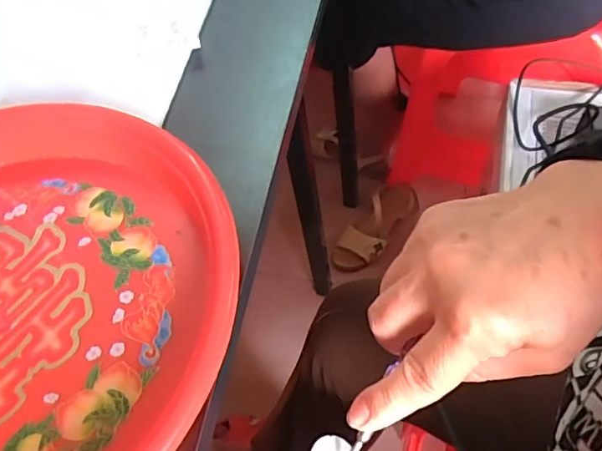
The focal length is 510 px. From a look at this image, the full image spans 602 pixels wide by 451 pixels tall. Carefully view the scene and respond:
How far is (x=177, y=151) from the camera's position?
26.9cm

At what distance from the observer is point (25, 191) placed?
296mm

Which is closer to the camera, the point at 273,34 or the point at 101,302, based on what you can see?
the point at 101,302

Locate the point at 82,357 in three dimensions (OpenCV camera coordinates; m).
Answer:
(-0.098, 0.059, 0.235)

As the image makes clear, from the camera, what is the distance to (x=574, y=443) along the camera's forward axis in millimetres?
303

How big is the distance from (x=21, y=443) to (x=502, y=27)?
2.454 ft

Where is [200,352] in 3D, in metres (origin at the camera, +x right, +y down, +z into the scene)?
(-0.043, 0.054, 0.220)

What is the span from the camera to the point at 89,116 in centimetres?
29.3

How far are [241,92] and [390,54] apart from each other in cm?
63.4

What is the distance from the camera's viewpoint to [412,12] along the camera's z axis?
71.4 cm

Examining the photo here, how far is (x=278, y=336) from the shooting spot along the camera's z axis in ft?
3.537

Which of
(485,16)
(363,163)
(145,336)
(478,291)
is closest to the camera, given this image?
(478,291)

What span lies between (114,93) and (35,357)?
7.89 inches

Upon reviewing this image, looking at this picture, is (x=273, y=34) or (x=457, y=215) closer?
(x=457, y=215)

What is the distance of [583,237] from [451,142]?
0.902 meters

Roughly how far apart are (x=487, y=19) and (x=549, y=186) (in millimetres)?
591

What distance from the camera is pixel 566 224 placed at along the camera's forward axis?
19.0 centimetres

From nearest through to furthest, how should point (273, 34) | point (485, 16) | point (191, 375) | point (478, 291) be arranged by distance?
point (478, 291), point (191, 375), point (273, 34), point (485, 16)

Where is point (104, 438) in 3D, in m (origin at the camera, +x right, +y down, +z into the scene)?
(-0.081, 0.088, 0.215)

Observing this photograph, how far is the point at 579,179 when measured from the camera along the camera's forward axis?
0.208m

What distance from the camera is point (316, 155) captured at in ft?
4.041

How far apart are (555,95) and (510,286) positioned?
64.2 centimetres

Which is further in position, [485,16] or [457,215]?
[485,16]
